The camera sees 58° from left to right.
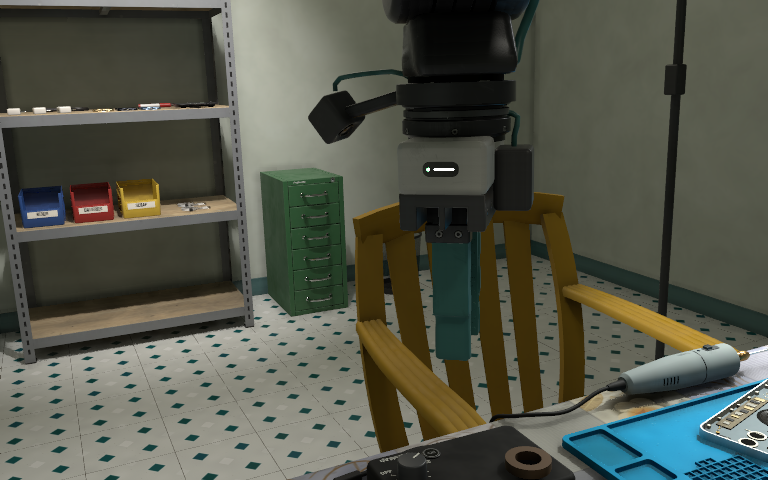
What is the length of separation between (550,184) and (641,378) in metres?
3.349

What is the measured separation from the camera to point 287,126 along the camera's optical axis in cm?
341.5

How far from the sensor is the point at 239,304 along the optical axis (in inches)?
119.92

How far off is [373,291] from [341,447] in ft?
3.334

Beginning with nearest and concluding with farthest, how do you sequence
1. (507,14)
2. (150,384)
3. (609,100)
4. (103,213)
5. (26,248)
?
(507,14) < (150,384) < (103,213) < (26,248) < (609,100)

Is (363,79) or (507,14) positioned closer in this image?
(507,14)

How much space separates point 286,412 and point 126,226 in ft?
3.482

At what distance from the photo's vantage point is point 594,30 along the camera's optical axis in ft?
11.341

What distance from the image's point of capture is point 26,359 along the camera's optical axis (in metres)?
2.700

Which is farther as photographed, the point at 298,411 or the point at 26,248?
the point at 26,248

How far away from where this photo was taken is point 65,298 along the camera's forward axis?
10.335 ft

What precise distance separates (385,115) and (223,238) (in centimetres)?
103.8

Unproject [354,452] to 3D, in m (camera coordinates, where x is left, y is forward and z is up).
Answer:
(0.084, 1.993, -0.607)

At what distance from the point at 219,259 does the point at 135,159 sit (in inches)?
24.11

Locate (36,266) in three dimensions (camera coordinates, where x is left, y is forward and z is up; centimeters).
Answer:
(153.1, 307.6, -11.7)

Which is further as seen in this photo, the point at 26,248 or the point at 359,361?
the point at 26,248

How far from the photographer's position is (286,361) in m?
2.662

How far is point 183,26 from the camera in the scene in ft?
10.282

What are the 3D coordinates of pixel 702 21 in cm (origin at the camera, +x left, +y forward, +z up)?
(-131.0, 287.3, 89.9)

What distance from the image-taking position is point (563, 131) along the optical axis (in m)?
3.764

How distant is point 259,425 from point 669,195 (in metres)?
1.363

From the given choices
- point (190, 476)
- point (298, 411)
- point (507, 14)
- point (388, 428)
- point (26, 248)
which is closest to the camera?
point (507, 14)

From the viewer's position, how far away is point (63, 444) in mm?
2087
